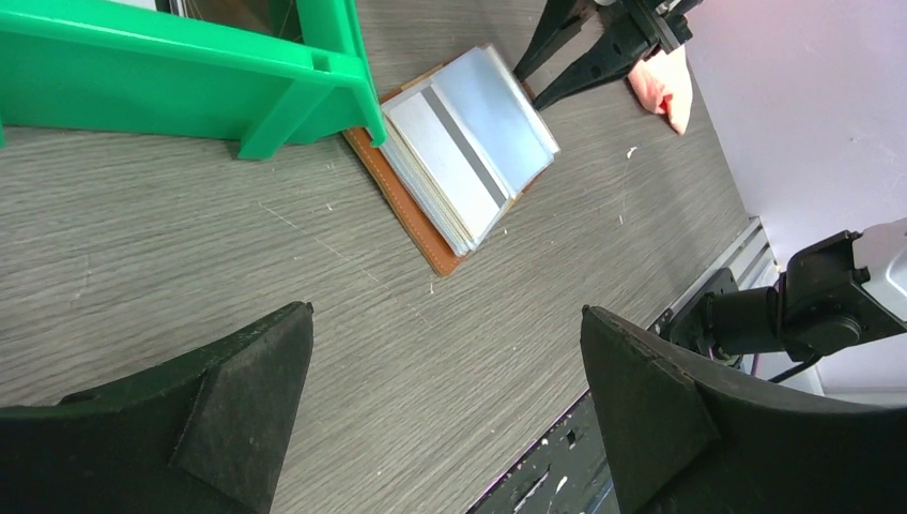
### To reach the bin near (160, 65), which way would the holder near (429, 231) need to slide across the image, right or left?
Left

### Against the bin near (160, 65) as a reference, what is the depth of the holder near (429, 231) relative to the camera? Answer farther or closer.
Farther

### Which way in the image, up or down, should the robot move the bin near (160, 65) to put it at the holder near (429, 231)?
Down

